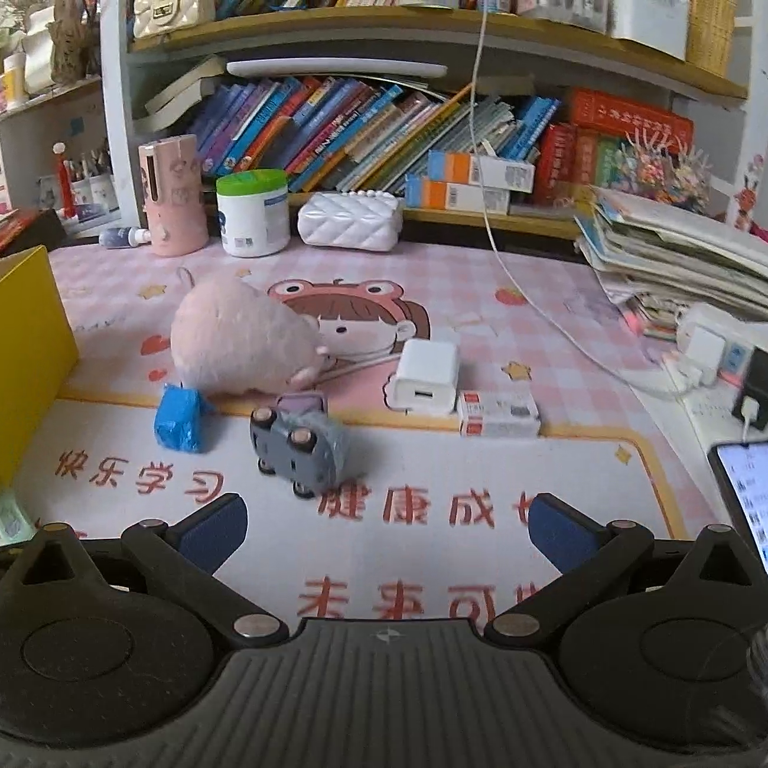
Which has less clearance from the photo's top edge, the pink plush toy or the white jar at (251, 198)?
the white jar
A rope from the camera is just long enough to reach the pink plush toy. Would it reach the white jar too?
no
Suppose the pink plush toy gets nudged to the right in the picture; would it end up more centred?
yes
Flicking between left and right images of a stereo camera here, which would appear to jump more: the white jar or the pink plush toy?
the pink plush toy
